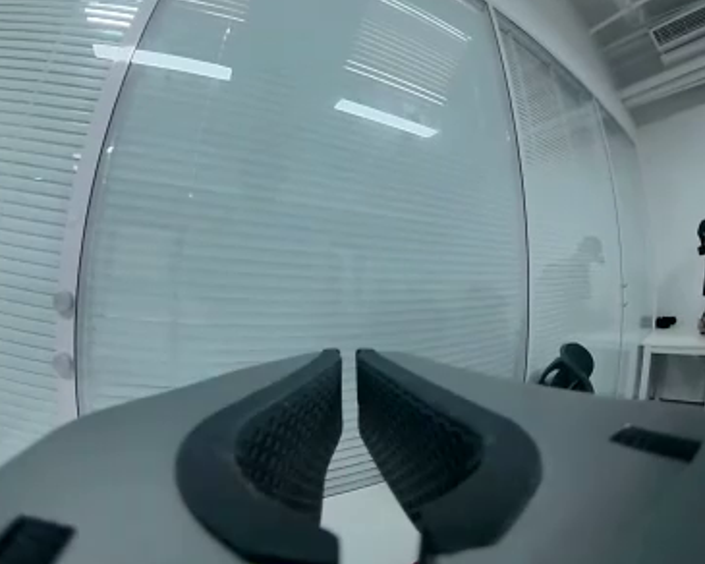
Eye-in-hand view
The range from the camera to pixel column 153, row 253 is 395 millimeters.
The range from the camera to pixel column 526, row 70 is 883 millimeters.
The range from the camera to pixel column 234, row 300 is 463 millimeters.
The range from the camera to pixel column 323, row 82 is 505 millimeters.
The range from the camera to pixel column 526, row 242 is 836 millimeters.
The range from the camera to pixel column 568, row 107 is 1058 millimeters.
